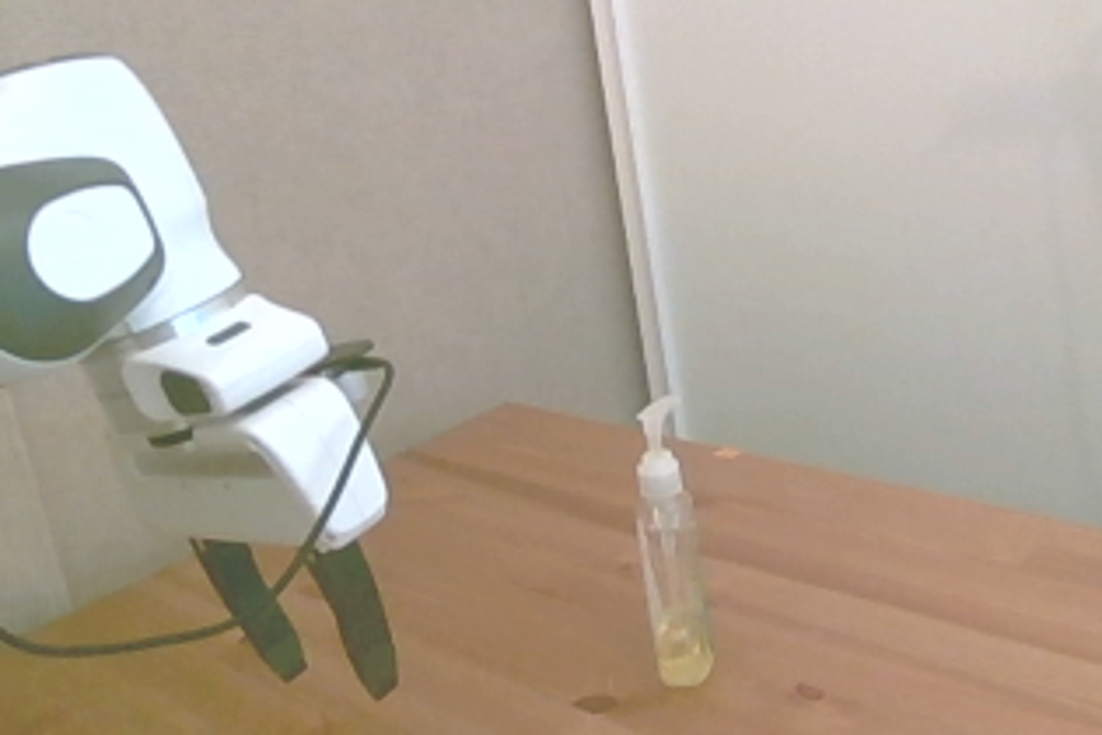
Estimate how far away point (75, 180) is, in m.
0.603
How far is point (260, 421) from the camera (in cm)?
63.3
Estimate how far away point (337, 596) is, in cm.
68.6
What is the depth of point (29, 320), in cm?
57.0
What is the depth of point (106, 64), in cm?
65.5
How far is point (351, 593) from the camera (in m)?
0.693
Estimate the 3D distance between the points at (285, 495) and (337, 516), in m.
0.033
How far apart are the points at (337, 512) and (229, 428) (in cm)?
6.4
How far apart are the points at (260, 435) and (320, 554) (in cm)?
7.8
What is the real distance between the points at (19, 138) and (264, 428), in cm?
16.6
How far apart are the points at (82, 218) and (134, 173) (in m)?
0.054
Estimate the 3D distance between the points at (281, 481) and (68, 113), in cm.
19.5
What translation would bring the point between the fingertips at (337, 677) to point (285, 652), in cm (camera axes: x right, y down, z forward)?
-3.5, -0.7, 2.2
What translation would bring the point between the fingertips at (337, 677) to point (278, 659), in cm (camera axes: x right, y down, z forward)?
-3.8, -0.4, 1.9
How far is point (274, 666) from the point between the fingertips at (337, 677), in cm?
4.3
